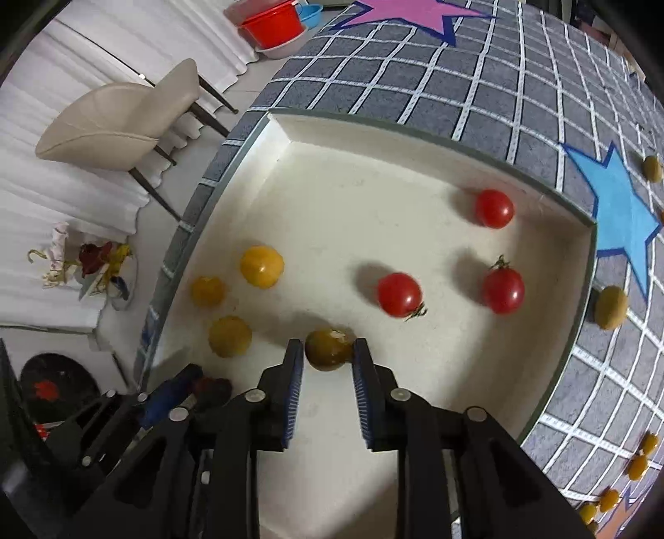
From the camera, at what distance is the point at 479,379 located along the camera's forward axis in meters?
0.106

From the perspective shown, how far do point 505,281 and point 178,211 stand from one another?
1.259 m

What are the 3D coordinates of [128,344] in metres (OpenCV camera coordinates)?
(-1.081, 0.335, 1.065)

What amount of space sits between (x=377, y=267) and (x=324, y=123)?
9.3 cm

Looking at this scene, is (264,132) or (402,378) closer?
(402,378)

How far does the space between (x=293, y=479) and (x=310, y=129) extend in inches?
8.99

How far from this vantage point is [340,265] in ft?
0.462

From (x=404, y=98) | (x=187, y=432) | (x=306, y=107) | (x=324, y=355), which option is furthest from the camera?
(x=306, y=107)

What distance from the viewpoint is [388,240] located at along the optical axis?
13.4 cm

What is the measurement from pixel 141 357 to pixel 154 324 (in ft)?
0.146

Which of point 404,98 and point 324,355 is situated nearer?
point 324,355

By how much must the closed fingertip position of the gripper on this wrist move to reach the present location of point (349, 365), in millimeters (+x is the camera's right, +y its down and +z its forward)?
(11, 7, 0)

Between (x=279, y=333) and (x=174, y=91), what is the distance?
90.8cm

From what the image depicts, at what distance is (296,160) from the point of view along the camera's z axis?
0.541ft

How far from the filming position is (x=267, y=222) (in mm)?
162

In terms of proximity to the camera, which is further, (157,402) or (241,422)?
(157,402)

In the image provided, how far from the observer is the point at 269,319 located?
15.0 cm

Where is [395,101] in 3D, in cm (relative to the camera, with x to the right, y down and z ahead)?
(5.1, -13.3, 14.8)

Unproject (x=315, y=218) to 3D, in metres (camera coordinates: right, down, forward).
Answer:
(-0.006, -0.039, 0.151)

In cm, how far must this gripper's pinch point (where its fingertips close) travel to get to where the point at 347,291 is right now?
3.5

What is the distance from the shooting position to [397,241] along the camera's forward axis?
0.133m

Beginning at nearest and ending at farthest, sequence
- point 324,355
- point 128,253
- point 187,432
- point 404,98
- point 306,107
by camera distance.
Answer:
point 187,432, point 324,355, point 404,98, point 306,107, point 128,253

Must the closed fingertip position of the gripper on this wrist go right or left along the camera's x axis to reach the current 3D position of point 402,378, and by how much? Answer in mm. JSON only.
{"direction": "right", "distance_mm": 38}

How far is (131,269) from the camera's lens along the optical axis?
1091 mm

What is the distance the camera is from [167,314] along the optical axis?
0.157m

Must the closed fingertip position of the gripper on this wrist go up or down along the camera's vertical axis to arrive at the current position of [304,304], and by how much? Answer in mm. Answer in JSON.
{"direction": "up", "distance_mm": 25}

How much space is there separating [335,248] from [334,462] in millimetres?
126
